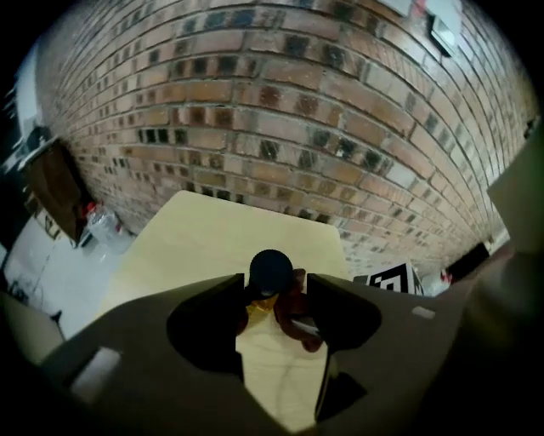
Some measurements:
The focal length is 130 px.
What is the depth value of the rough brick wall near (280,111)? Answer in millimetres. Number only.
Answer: 233
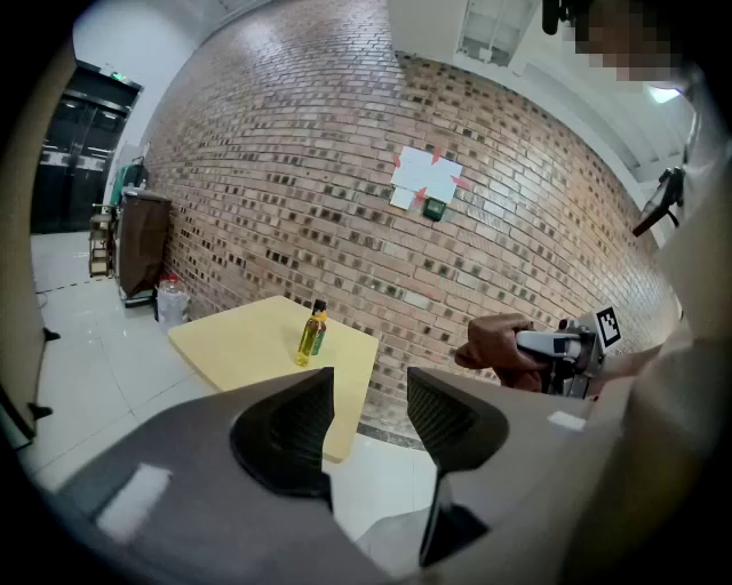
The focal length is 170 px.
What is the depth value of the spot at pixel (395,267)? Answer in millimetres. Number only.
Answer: 803
